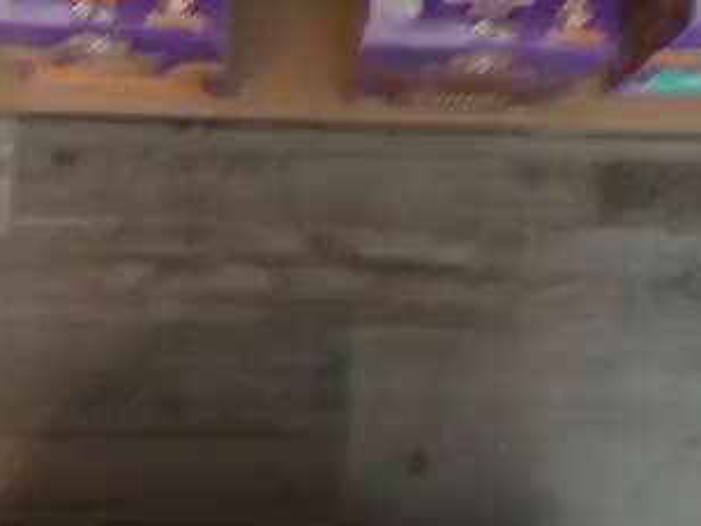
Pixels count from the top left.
For the log: distance between the spot at pixel x=513, y=349 and the point at x=245, y=307? A rough figure will do. Use a full sentence.
Taking depth into account, the spot at pixel x=513, y=349 and the point at x=245, y=307 are 20 cm apart.
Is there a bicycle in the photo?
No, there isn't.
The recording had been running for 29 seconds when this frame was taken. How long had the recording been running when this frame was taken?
It had been running for 29 seconds.
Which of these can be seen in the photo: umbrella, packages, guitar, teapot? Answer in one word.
Packages
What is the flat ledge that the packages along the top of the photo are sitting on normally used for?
It is normally used for holding or displaying items.
